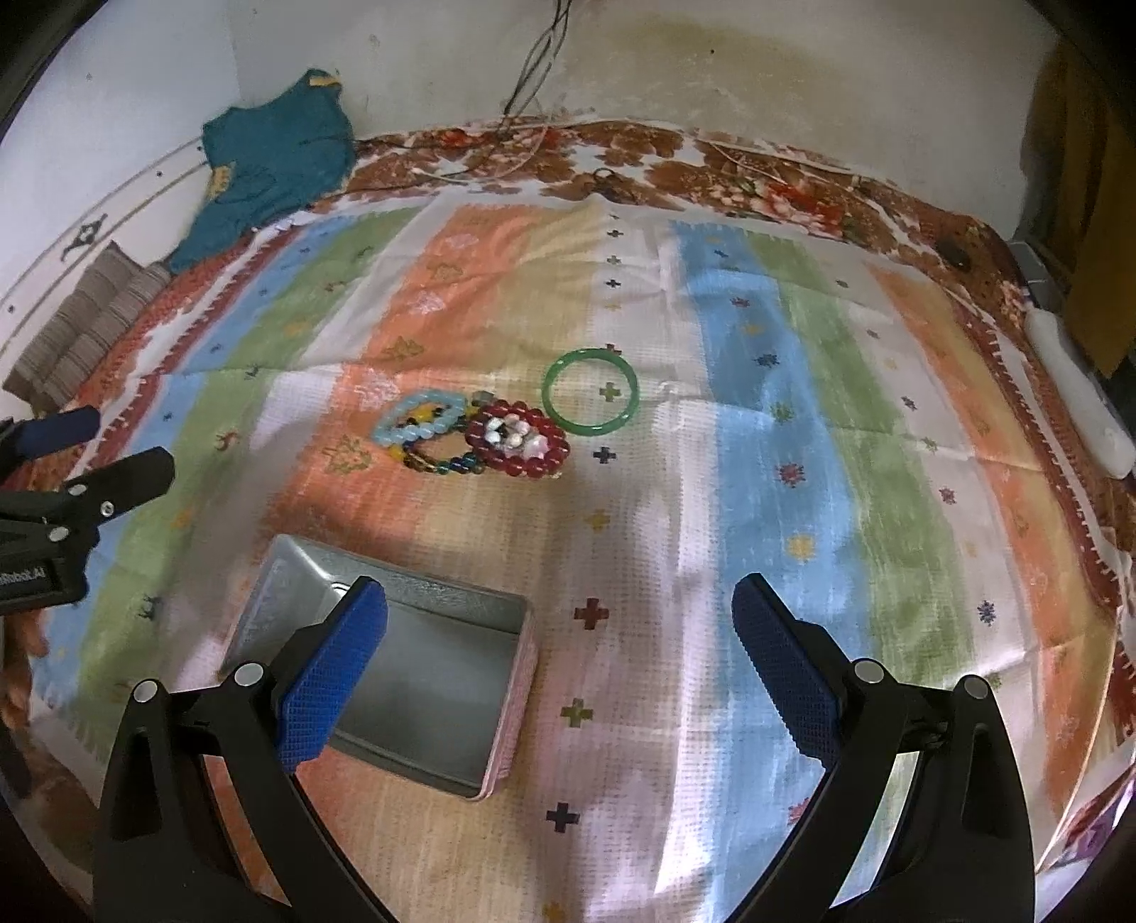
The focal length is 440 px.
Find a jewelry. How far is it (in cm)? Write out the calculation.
Pixel: (574, 357)
Edges: (542, 392), (639, 392)
Size in the image = 639 − 542 = 97 px
Real size ≈ 7.4 cm
Depth = focal length × real size ÷ size in the image = 440 × 7.4 ÷ 97 = 33.6 cm
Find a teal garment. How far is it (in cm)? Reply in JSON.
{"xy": [290, 148], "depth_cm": 62.2}
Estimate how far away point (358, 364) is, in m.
0.348
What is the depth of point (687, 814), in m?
0.160
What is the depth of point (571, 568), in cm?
25.4
